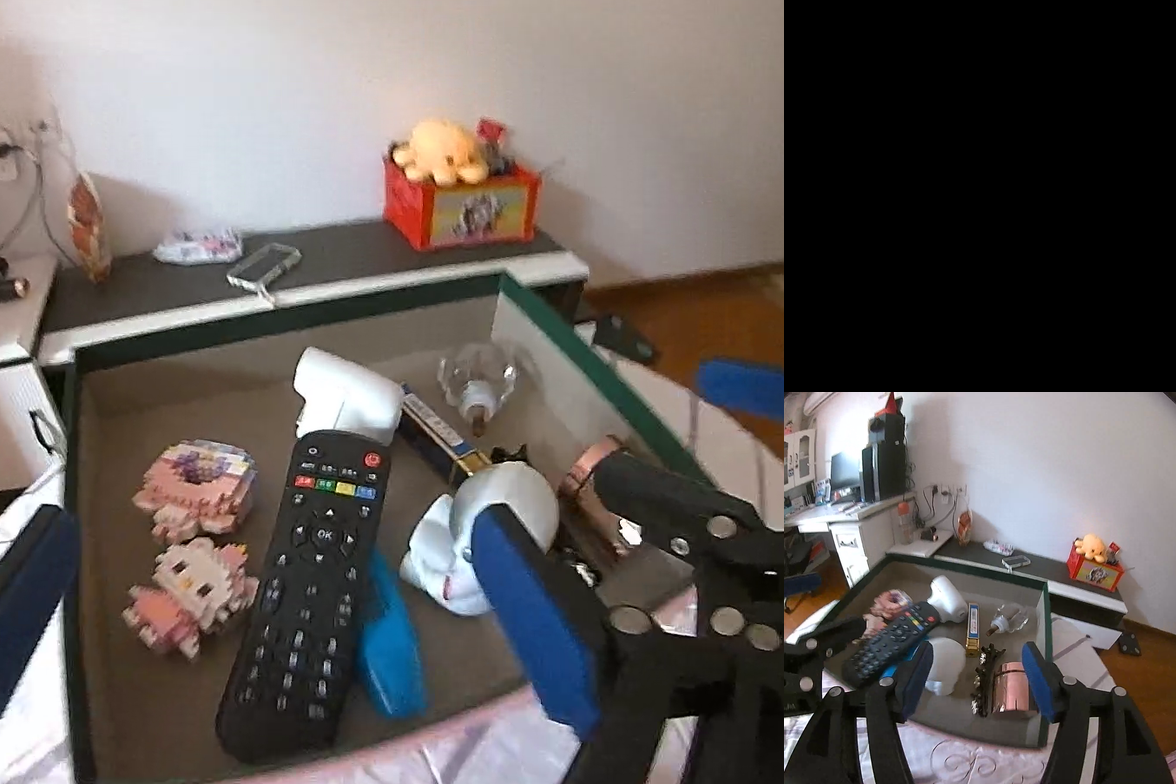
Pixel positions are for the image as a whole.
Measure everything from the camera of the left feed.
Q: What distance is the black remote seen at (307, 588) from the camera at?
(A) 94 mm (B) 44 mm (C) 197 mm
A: C
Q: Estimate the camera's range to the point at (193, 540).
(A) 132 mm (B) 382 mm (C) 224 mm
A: C
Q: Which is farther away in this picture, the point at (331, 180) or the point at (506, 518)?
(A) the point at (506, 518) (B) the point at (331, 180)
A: B
